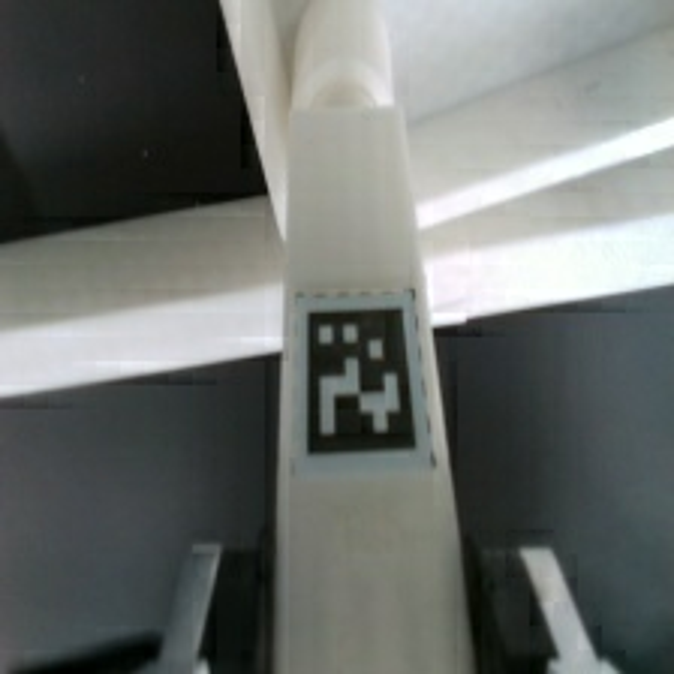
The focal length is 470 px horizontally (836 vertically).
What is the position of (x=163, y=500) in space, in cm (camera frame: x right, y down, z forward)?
(-10.5, 5.6, 28.2)

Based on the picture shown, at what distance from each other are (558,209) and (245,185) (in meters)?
0.115

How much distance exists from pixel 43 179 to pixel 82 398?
0.254ft

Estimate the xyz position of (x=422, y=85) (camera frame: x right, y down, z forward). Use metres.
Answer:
(0.029, -0.049, 0.169)

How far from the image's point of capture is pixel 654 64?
0.154 meters

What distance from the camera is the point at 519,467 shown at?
273 mm

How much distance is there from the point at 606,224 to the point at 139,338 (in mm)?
167

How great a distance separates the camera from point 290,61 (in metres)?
0.165

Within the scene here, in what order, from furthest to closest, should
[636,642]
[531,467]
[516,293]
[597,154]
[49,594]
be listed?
[636,642]
[49,594]
[531,467]
[516,293]
[597,154]

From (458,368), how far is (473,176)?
88 mm

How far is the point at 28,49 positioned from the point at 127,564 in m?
0.207

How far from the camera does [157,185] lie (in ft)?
0.616

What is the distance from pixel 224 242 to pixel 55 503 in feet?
0.578

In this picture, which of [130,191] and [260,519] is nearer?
[130,191]

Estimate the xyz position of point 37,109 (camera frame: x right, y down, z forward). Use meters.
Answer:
(-0.111, -0.046, 0.174)

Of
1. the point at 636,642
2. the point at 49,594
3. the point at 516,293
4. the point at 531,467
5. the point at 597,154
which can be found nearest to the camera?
the point at 597,154

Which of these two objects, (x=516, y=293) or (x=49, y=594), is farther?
(x=49, y=594)

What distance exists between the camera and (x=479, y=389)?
0.243m

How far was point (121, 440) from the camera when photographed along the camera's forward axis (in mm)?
257

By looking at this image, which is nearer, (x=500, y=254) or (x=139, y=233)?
(x=500, y=254)

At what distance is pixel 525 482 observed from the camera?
0.279m

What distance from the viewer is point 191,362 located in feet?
0.605

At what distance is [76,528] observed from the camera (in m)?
0.293
